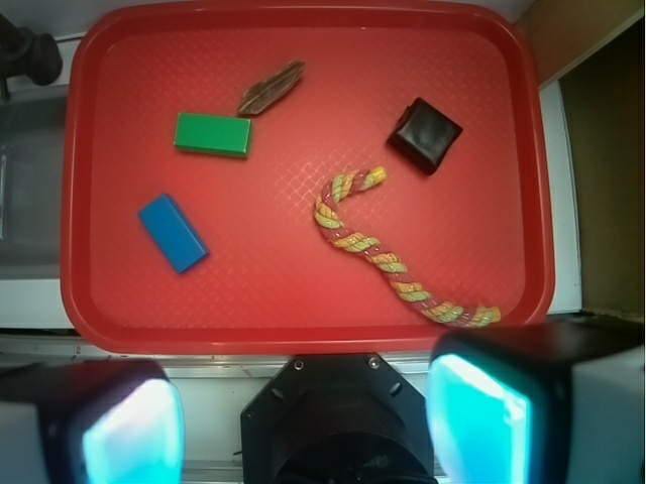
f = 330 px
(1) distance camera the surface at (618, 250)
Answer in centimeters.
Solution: 24.9 centimeters
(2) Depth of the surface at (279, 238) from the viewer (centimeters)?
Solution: 27.1 centimeters
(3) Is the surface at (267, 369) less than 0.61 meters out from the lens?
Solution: yes
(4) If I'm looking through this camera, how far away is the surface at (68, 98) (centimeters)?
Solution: 26.8 centimeters
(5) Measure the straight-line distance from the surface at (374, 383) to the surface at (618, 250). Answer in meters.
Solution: 0.227 meters
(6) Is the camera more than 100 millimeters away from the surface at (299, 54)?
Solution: yes
